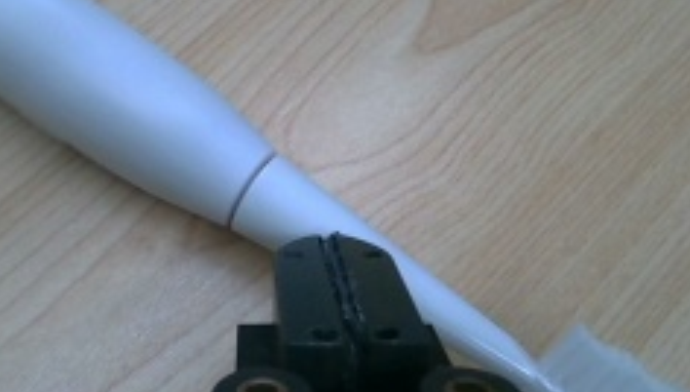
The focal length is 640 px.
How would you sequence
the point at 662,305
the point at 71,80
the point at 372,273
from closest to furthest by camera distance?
the point at 372,273 < the point at 71,80 < the point at 662,305

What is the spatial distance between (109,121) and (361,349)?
6.5 cm

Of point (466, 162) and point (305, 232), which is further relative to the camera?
point (466, 162)

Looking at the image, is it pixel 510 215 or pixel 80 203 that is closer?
pixel 80 203

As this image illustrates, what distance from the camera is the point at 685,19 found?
0.173 meters

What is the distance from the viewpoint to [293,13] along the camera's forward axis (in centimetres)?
14.7

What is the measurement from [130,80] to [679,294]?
11.8cm

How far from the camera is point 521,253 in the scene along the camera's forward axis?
0.134 m

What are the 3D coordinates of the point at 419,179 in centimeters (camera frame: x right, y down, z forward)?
(1.5, -0.3, 13.6)

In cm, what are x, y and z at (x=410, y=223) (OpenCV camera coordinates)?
(1.3, 0.6, 13.1)

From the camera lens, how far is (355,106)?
14.0 centimetres

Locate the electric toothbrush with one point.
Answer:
(83, 65)

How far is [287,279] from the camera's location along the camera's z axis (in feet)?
0.292

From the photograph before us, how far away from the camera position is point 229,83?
136 millimetres

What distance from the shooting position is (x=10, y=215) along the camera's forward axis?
11.3 cm

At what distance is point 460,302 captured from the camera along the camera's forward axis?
3.95 inches

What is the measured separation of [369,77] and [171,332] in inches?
2.78

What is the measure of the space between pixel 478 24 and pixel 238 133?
82mm
